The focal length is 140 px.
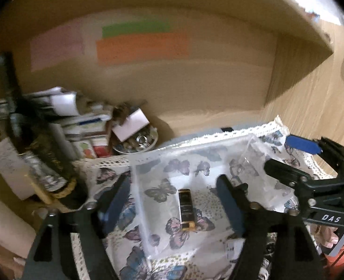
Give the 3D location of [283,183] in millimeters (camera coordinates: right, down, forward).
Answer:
(105, 41, 101)

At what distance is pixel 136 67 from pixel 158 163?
216mm

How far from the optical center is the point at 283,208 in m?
0.203

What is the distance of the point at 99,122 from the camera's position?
221 millimetres

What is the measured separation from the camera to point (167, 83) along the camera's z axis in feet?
1.057

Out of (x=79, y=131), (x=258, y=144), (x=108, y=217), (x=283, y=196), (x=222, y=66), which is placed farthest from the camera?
(x=258, y=144)

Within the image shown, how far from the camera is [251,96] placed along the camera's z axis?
0.408 metres

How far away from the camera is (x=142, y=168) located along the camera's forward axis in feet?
0.961

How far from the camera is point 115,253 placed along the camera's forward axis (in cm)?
15.6

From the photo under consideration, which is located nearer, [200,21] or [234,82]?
[200,21]

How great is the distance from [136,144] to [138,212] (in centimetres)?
13.7

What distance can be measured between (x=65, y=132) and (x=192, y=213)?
0.248m

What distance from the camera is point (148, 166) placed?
0.984 feet

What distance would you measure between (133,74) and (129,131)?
0.126 metres

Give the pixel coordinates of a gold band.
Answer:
(188, 225)

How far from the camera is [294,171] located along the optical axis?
9.5 centimetres

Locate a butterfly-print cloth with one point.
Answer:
(150, 269)

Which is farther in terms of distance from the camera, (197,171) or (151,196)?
(197,171)

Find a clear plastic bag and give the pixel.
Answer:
(197, 166)

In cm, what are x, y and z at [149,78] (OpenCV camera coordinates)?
(-5.0, -14.0, 30.3)
